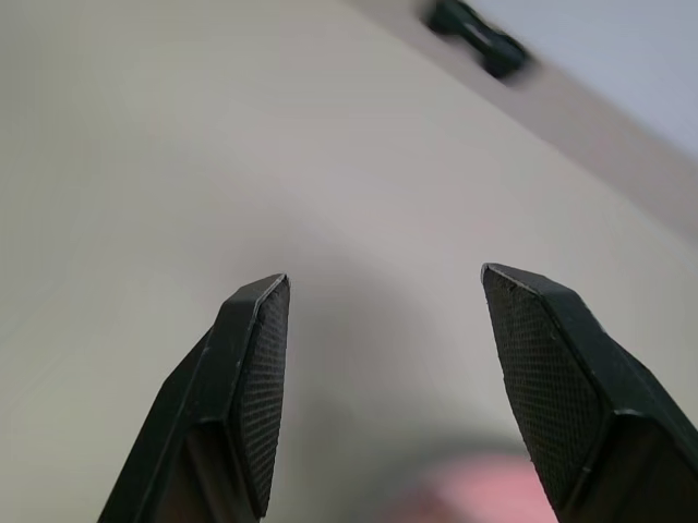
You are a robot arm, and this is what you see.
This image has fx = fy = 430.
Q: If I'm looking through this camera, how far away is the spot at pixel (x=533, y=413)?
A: The estimated depth of the spot at pixel (x=533, y=413) from the camera is 7.5 centimeters.
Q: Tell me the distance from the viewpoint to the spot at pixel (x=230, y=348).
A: The distance between the lens and the spot at pixel (x=230, y=348) is 6.7 centimeters.
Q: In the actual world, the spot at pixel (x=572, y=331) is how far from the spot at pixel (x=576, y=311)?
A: The actual distance between the spot at pixel (x=572, y=331) and the spot at pixel (x=576, y=311) is close to 0.6 centimeters.
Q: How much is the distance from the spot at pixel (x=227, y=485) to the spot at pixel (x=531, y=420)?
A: Between the spot at pixel (x=227, y=485) and the spot at pixel (x=531, y=420), the distance is 5.2 centimeters.
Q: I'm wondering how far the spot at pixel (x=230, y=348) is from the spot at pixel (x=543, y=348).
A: distance from the spot at pixel (x=543, y=348) to the spot at pixel (x=230, y=348) is roughly 5.1 centimeters
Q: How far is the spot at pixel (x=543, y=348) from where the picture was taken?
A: The distance between the lens and the spot at pixel (x=543, y=348) is 7.1 centimeters.
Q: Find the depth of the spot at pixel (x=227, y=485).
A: The camera sees the spot at pixel (x=227, y=485) at a depth of 6.3 centimeters.
